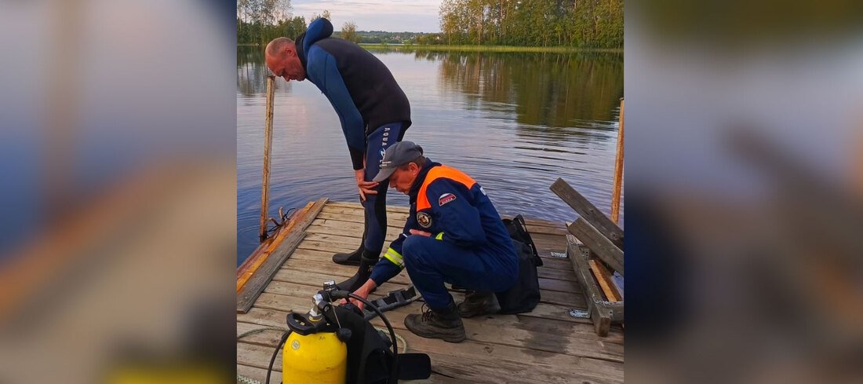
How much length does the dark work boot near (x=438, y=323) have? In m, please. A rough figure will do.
0.3 m
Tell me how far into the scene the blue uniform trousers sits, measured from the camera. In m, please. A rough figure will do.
3.8 m
